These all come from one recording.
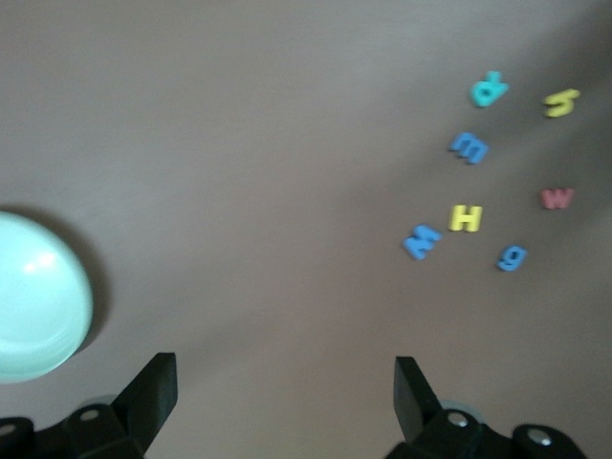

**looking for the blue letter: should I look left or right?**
Right.

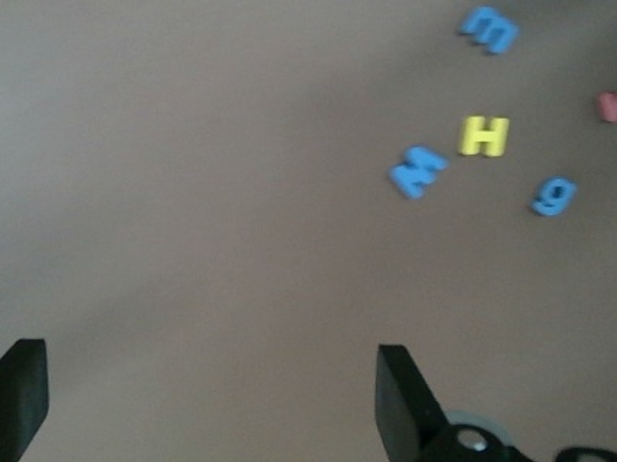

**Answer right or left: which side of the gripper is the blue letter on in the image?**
Right.

